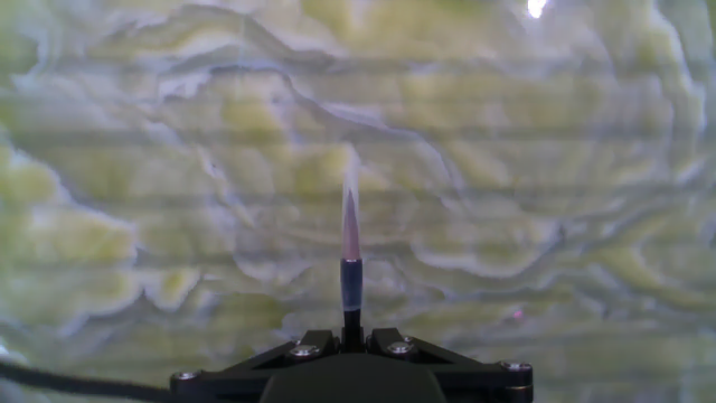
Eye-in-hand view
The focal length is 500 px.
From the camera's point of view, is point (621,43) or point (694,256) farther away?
point (694,256)
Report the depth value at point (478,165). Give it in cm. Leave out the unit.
30.2
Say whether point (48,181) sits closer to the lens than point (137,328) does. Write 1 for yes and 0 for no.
1
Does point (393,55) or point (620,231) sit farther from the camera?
point (620,231)
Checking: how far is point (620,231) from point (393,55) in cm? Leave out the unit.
19.3
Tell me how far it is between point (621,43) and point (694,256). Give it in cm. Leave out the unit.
16.9
